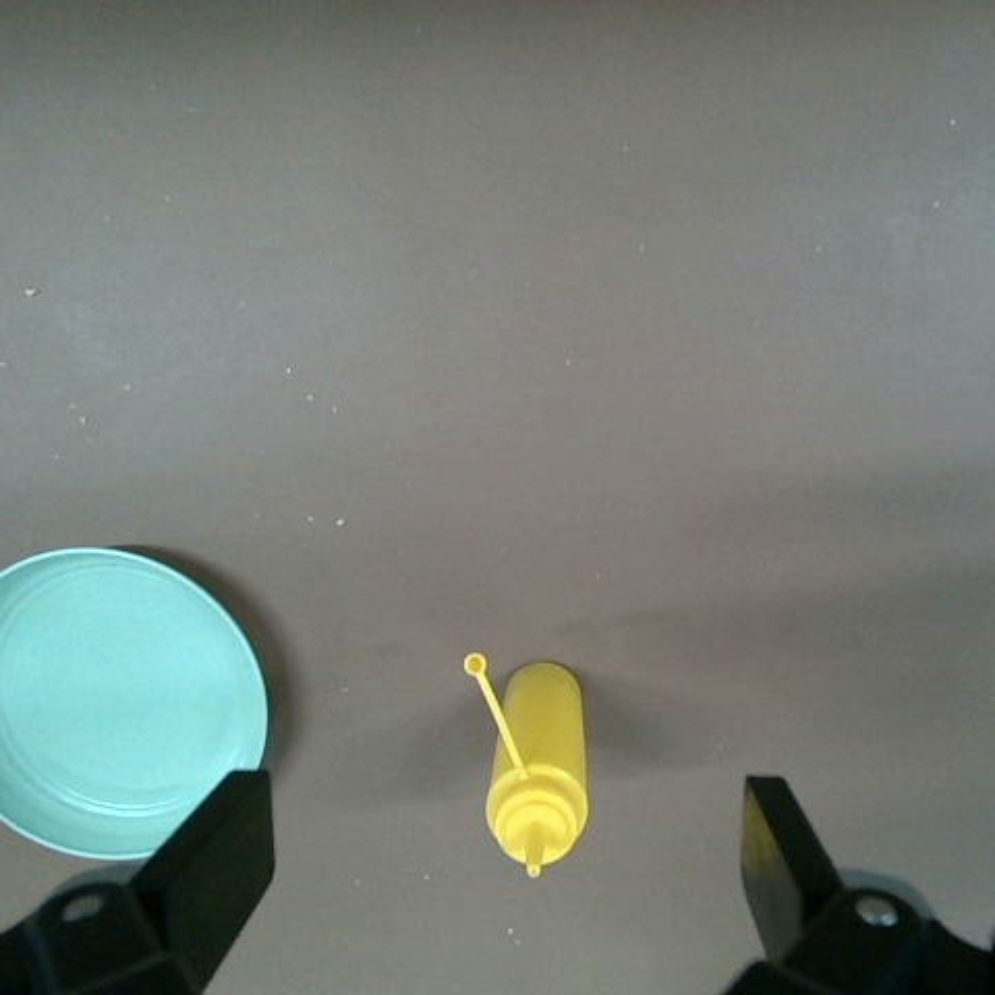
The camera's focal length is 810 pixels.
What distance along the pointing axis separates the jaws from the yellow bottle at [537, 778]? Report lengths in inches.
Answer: Approx. 7.7 inches.
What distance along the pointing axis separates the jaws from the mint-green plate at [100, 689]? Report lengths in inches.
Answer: Approx. 12.9 inches.
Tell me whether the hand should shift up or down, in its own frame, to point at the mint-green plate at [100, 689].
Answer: The gripper should go down.
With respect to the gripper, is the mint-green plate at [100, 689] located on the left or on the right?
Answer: Left, as far as I can tell.
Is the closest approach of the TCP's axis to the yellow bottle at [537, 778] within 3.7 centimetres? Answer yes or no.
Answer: no
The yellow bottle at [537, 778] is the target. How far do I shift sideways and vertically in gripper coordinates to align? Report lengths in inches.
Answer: Shift 0.1 inches left and 3.6 inches down.
